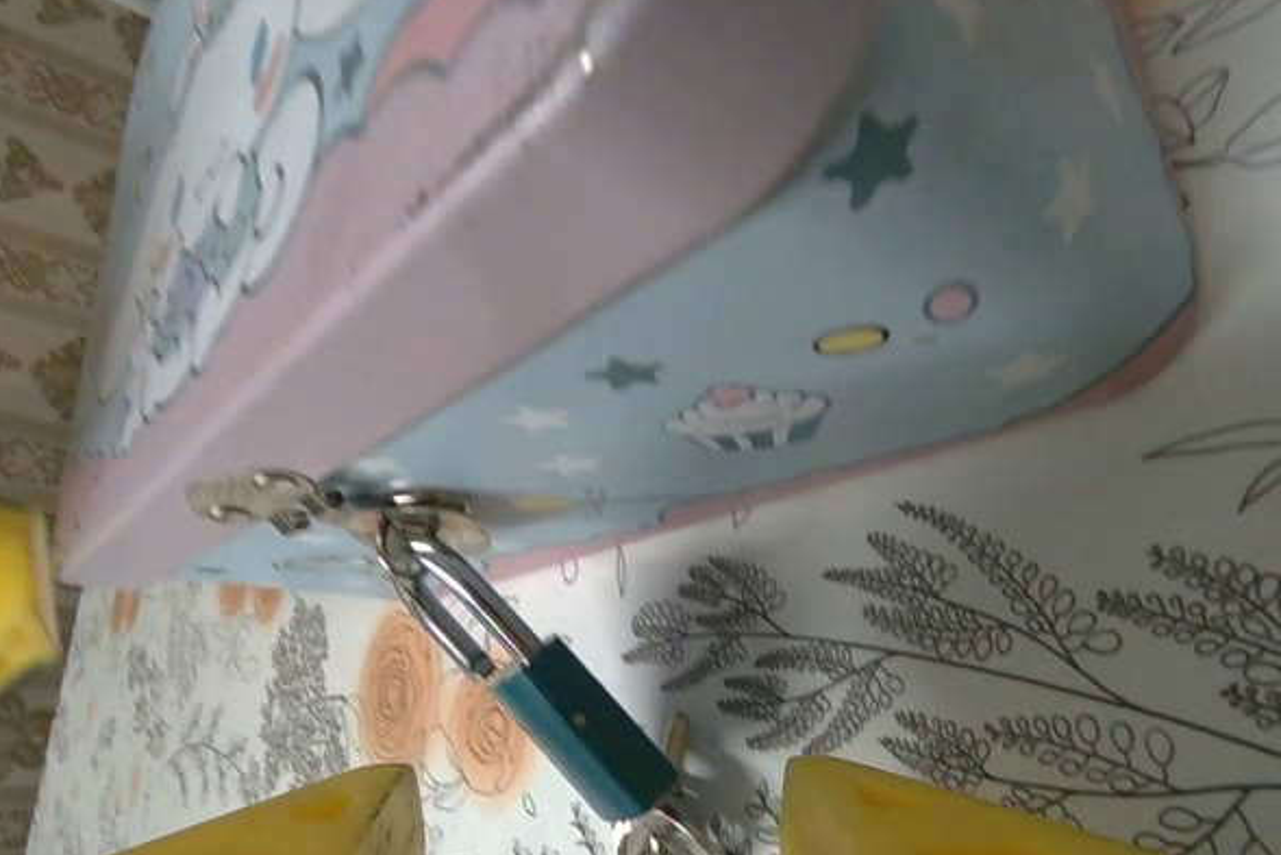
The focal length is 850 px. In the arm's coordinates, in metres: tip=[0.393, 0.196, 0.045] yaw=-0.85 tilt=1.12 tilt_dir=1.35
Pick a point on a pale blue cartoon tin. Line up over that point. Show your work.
Pale blue cartoon tin: pixel (610, 238)
Spot straight below the gripper: (784, 797)
Gap right in the picture ≈ 0.042 m (as if seen from straight overhead; perspective puts the point's pixel left of the landing spot)
Gap up in the picture ≈ 0.033 m
Picture right, in the arm's axes = (cos(yaw), sin(yaw)) = (cos(-0.85), sin(-0.85)) = (0.660, -0.751)
Picture up, in the arm's axes = (-sin(yaw), cos(yaw)) = (0.751, 0.660)
Move = gap right × picture right + gap up × picture up = 0.042 × (0.660, -0.751) + 0.033 × (0.751, 0.660) = (0.053, -0.010) m
Target = tip + move = (0.393, 0.196) + (0.053, -0.010) = (0.446, 0.186) m
Distance to move = √(0.053² + (-0.010)²) = 0.054 m
Lined up to begin with (within 0.02 m)? 0.054 ≥ 0.02, so no
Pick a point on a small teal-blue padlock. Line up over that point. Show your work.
Small teal-blue padlock: pixel (581, 723)
Spot straight below the gripper: (784, 797)
Gap right in the picture ≈ -0.013 m
Gap up in the picture ≈ 0.010 m
Picture right, in the arm's axes = (cos(yaw), sin(yaw)) = (cos(-0.85), sin(-0.85)) = (0.660, -0.751)
Picture up, in the arm's axes = (-sin(yaw), cos(yaw)) = (0.751, 0.660)
Move = gap right × picture right + gap up × picture up = -0.013 × (0.660, -0.751) + 0.010 × (0.751, 0.660) = (-0.001, 0.016) m
Target = tip + move = (0.393, 0.196) + (-0.001, 0.016) = (0.392, 0.212) m
Distance to move = √((-0.001)² + 0.016²) = 0.016 m
Lined up to begin with (within 0.02 m)? 0.016 < 0.02, so yes
